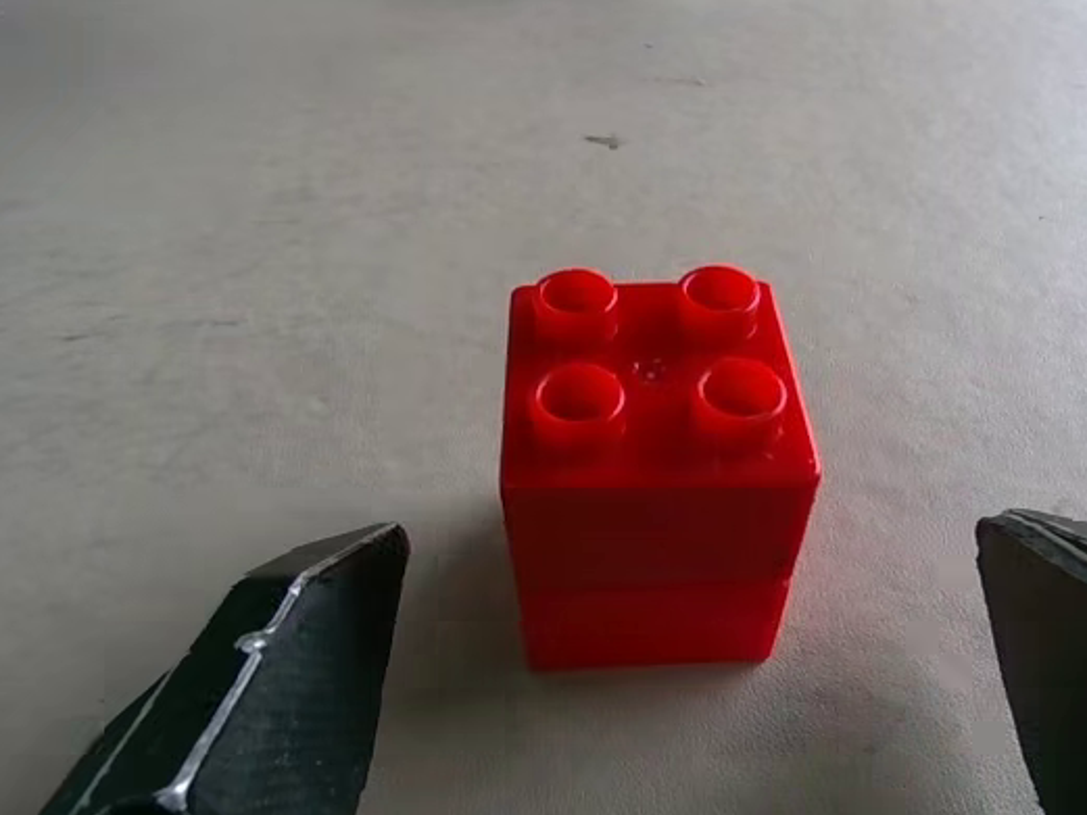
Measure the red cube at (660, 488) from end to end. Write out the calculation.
Actual size ≈ 4.8 cm
Endpoints: (651, 282), (668, 663)
Size in pixels = √((668 - 651)² + (663 - 282)²) = 381 px
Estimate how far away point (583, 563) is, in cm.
9.1
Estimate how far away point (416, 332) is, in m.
0.15
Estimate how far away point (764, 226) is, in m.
0.17
